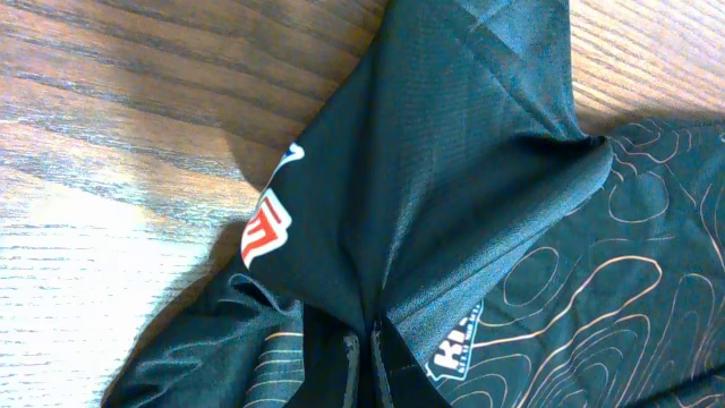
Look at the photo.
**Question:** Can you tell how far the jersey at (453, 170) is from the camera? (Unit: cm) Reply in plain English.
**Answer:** From where the picture was taken, the jersey at (453, 170) is about 17.0 cm away.

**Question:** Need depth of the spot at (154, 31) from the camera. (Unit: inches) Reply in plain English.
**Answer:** Seen from the camera, the spot at (154, 31) lies at a depth of 4.7 in.

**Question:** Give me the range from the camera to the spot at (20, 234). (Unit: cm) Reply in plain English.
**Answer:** The spot at (20, 234) sits 11.7 cm from the camera.

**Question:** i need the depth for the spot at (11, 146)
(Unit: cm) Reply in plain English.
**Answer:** The estimated depth of the spot at (11, 146) from the camera is 11.2 cm.

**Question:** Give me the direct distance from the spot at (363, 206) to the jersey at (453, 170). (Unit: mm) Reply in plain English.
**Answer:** The direct distance between the spot at (363, 206) and the jersey at (453, 170) works out to 52 mm.

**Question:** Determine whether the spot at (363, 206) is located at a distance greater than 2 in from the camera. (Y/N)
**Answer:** Y

